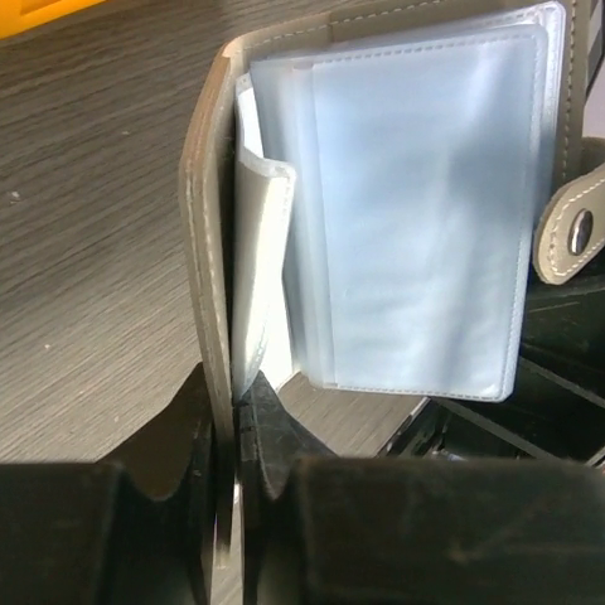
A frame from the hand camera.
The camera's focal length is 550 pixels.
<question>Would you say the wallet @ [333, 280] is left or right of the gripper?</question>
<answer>It's right for the wallet @ [333, 280].</answer>
